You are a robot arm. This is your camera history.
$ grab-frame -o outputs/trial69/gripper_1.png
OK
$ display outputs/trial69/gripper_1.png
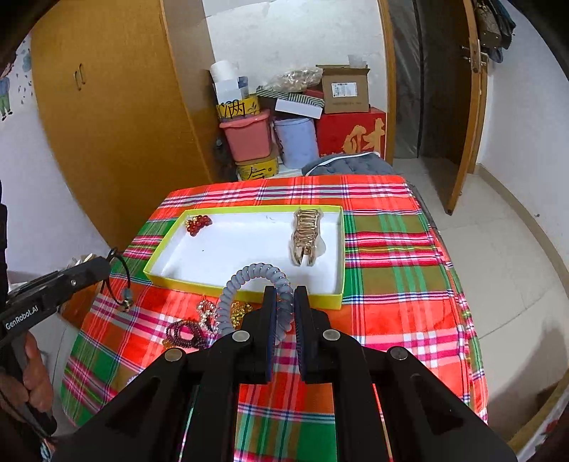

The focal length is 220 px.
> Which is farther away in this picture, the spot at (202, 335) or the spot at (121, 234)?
The spot at (121, 234).
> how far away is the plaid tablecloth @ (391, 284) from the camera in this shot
Approx. 24.3 centimeters.
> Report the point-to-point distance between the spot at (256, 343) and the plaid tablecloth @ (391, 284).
Approx. 22.0 centimeters.
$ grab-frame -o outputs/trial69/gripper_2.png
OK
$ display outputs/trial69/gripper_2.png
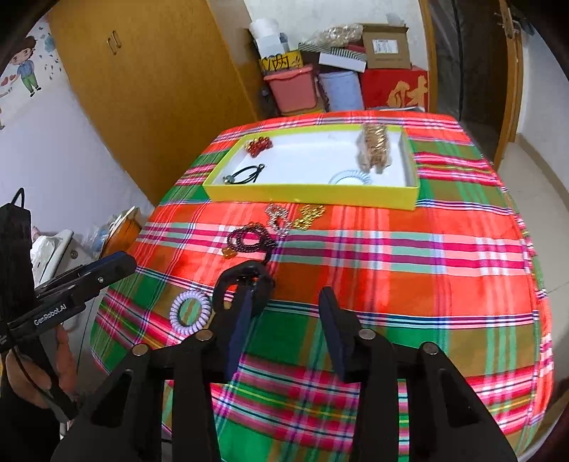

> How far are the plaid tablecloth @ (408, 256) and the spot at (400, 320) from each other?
Approx. 6.4 centimeters.
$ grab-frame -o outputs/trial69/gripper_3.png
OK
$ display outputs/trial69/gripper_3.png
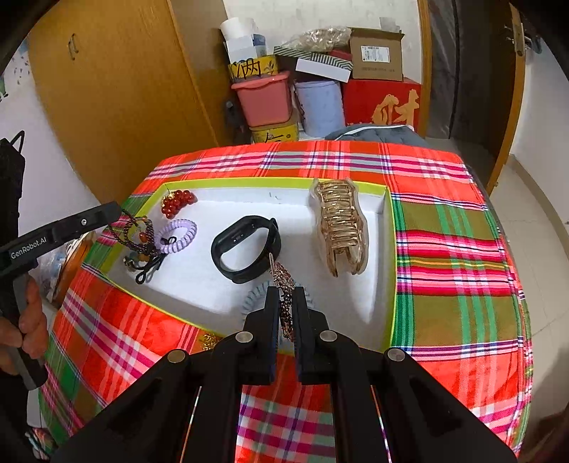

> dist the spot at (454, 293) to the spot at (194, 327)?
Approx. 22.0 centimeters.
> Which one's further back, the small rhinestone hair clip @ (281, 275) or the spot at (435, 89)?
The spot at (435, 89).
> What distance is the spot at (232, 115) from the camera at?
Approx. 71.2 centimeters.
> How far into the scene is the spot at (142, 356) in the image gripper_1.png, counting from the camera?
Approx. 21.2 centimeters.
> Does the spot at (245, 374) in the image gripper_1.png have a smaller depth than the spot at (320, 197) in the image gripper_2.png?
Yes.
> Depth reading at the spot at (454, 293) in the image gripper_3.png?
Approx. 13.6 centimeters.
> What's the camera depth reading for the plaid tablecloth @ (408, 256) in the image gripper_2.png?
Approx. 18.2 centimeters.
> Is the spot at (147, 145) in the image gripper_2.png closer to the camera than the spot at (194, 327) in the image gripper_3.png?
No.
